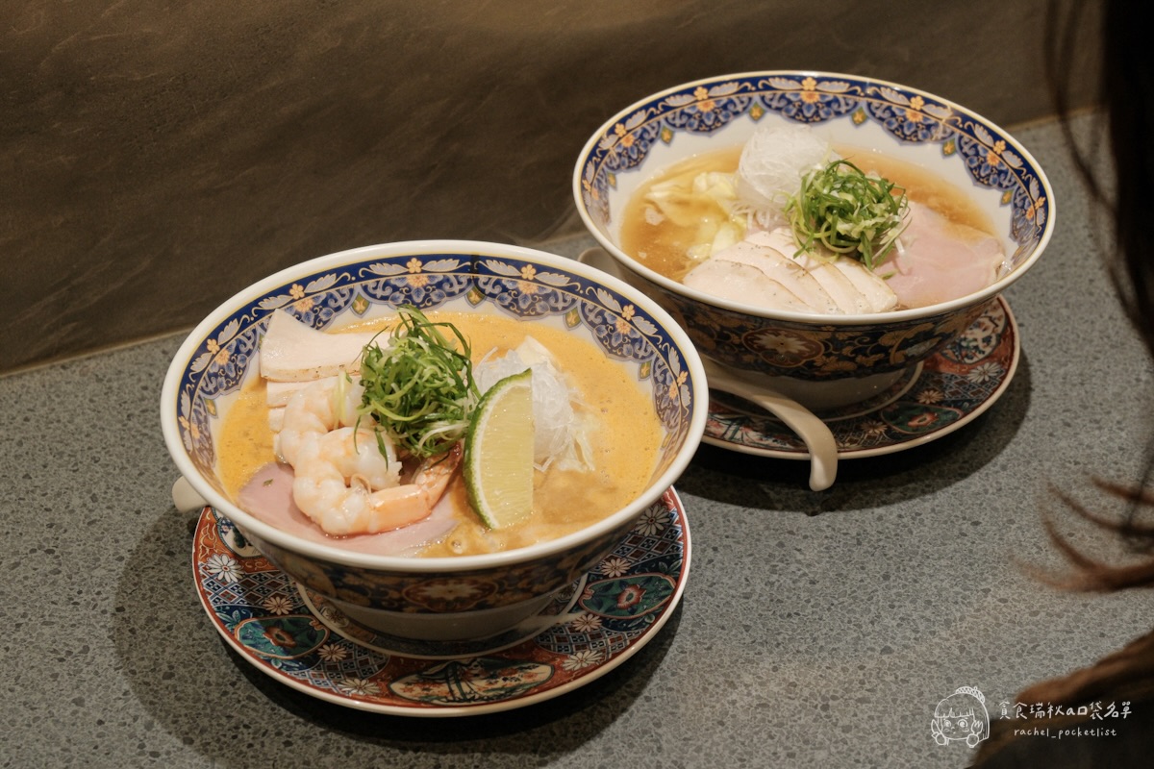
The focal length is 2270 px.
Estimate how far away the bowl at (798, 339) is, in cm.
102.8
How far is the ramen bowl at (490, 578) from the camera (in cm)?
90.2
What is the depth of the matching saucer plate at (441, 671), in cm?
92.6
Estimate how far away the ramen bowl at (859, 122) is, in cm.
102.8
